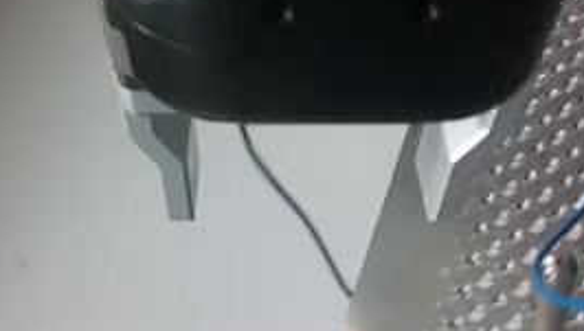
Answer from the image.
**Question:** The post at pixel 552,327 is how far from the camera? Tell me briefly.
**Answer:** The post at pixel 552,327 sits 29.3 centimeters from the camera.

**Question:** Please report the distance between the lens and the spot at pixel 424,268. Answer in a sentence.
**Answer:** The camera sees the spot at pixel 424,268 at a depth of 40.9 centimeters.

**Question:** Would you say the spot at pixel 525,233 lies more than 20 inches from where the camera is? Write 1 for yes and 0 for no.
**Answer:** 0

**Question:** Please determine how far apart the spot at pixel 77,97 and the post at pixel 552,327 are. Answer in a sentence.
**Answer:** Measured in 3D, the distance from the spot at pixel 77,97 to the post at pixel 552,327 is 139.6 centimeters.

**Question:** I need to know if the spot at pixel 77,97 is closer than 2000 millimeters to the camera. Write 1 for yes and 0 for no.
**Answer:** 1

